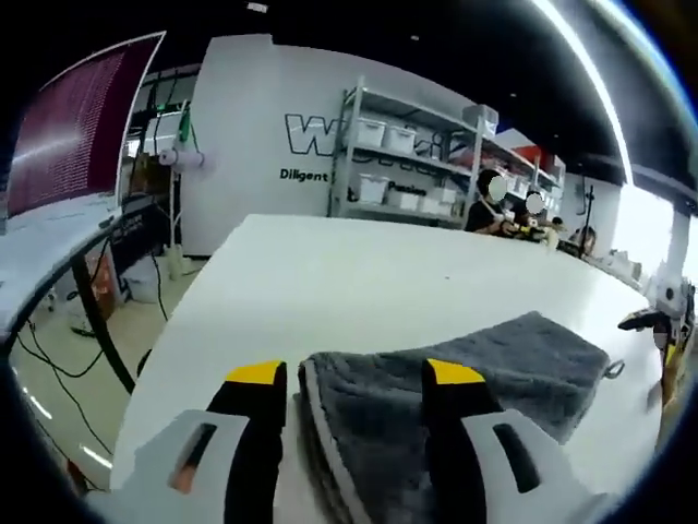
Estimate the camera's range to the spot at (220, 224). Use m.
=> 2.27
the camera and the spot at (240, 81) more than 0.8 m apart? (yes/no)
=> Yes
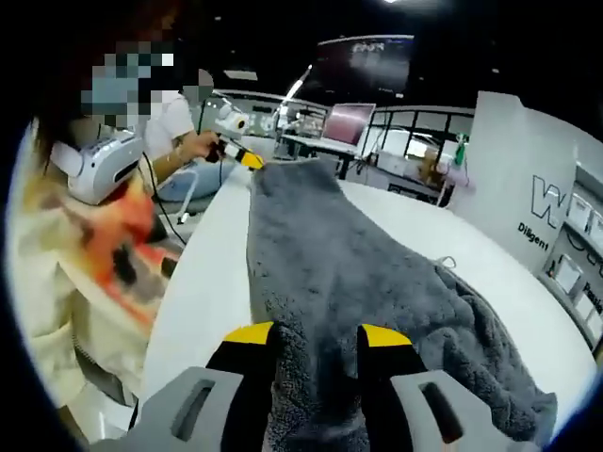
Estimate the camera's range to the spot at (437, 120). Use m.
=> 3.07
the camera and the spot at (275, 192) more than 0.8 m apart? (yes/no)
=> No
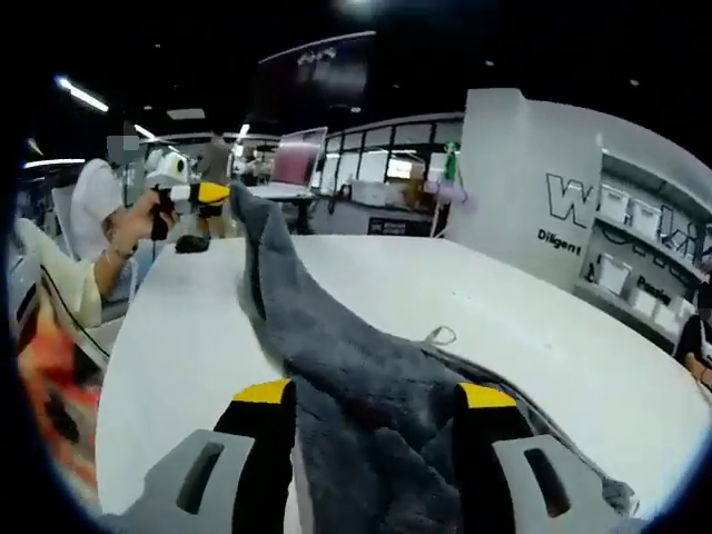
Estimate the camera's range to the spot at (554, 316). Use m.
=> 0.45
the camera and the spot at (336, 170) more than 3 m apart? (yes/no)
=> Yes
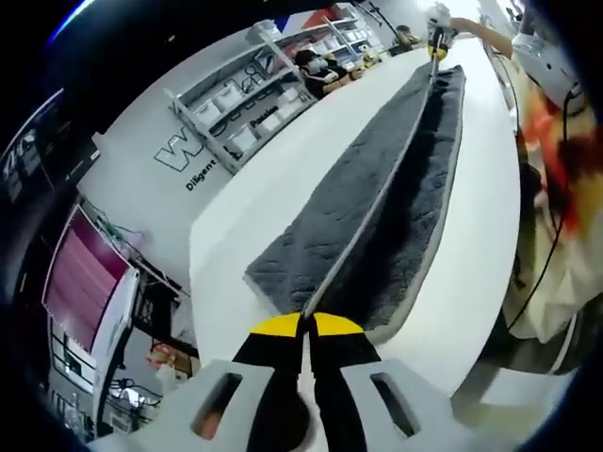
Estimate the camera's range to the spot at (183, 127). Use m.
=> 2.11
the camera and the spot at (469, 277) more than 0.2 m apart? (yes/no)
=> No
